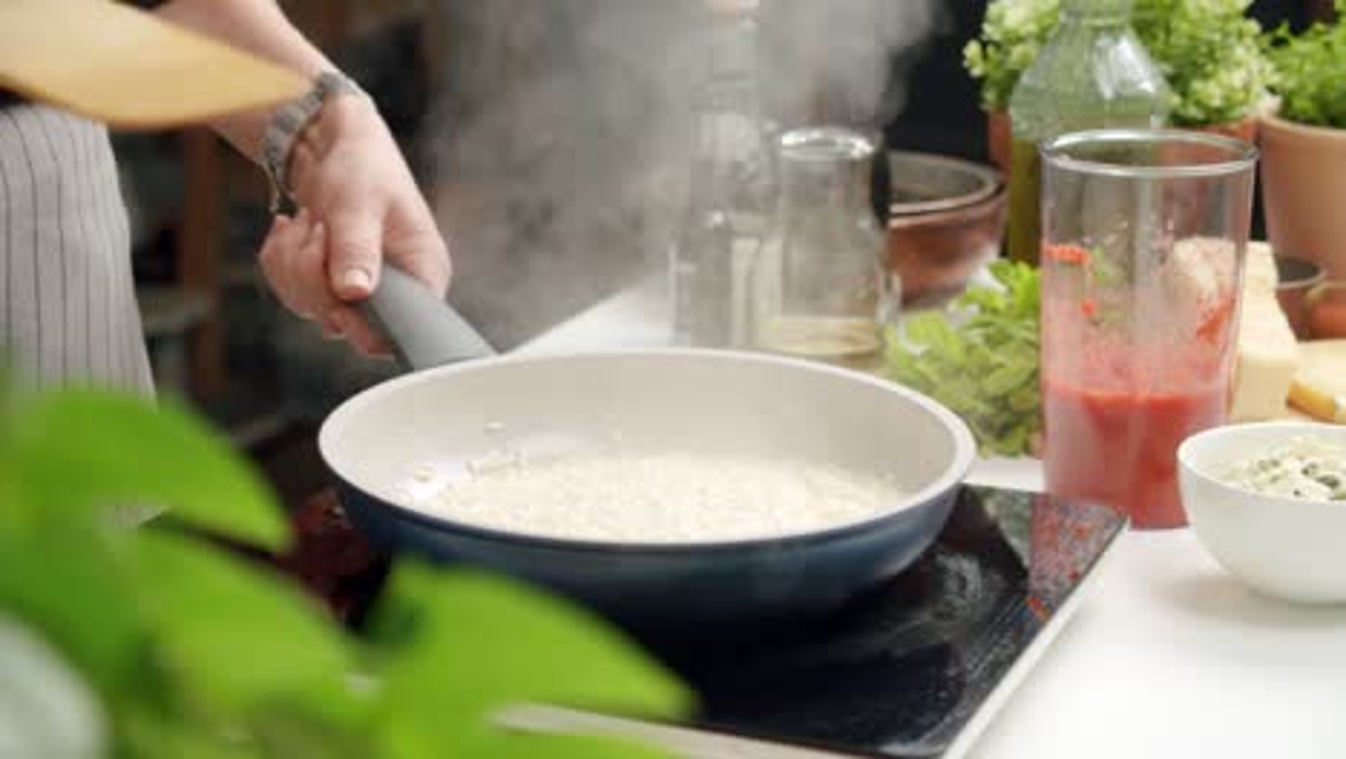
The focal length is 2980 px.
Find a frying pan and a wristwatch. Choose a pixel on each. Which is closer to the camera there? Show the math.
Frying pan: at (642, 426), depth ≈ 125.2 cm
Wristwatch: at (291, 130), depth ≈ 149.2 cm
Depths: 125.2 < 149.2
Closer: frying pan
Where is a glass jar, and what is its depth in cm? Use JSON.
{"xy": [1137, 309], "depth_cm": 130.0}
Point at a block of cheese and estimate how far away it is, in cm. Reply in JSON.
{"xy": [1261, 343], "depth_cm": 138.2}
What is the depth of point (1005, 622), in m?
1.11
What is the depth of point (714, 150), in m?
1.55
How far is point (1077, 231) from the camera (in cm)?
130.7
